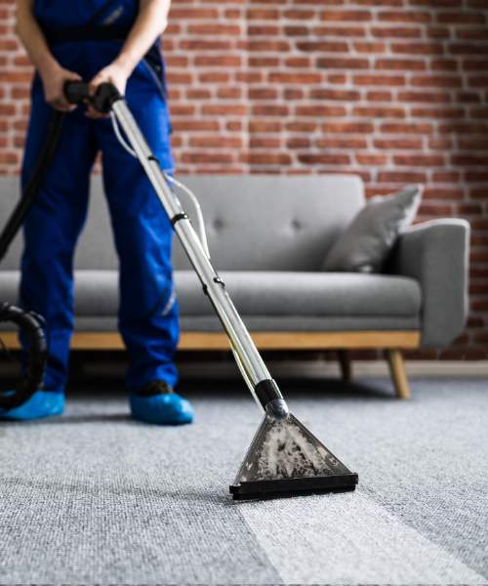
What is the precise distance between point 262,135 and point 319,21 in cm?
62

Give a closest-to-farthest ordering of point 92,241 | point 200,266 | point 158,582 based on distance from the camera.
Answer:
point 158,582
point 200,266
point 92,241

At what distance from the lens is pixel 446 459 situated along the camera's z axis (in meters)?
0.97

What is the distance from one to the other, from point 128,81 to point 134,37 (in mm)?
109

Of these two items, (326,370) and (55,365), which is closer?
(55,365)

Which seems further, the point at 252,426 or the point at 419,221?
the point at 419,221

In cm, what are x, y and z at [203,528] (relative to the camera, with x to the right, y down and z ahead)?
(-5, 27, 64)

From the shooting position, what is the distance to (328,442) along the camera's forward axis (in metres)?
1.11

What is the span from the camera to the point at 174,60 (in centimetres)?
266

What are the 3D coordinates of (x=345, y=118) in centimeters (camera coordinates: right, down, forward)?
(49, -83, 271)

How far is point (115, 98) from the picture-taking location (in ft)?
3.83

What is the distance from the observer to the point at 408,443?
1101 millimetres

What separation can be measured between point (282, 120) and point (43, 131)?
1500mm

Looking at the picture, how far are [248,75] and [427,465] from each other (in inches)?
87.4

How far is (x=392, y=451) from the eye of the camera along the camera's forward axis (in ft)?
3.38

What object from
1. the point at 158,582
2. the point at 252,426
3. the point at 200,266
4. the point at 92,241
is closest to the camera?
the point at 158,582

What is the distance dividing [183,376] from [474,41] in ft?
6.90

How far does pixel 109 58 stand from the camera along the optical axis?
1.40 meters

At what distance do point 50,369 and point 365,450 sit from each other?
2.70ft

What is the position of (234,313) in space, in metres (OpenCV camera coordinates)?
(-0.01, 0.03, 0.85)

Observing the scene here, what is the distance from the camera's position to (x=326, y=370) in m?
2.61

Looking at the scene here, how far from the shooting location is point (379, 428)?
1270mm

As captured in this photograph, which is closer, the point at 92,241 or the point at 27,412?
the point at 27,412
